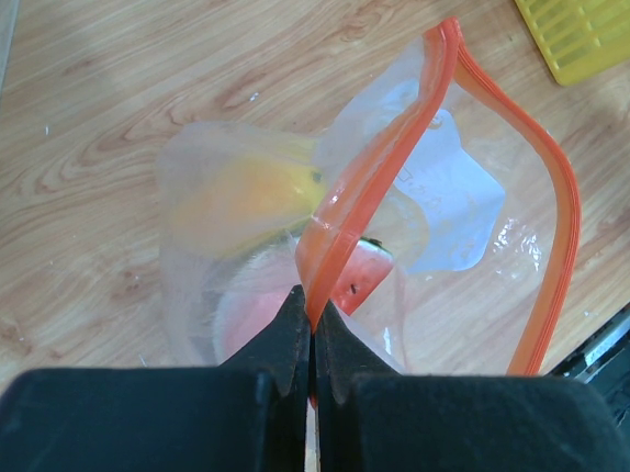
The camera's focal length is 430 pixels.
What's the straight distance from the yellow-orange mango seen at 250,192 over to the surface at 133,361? 15.7 cm
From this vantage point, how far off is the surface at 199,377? 3.4 cm
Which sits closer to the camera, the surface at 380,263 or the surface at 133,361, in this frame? the surface at 380,263
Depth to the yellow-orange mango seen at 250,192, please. 32.3 cm
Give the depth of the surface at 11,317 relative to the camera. 31.1 cm
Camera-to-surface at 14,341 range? 31.0 cm
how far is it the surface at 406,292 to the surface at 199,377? 35.0 cm
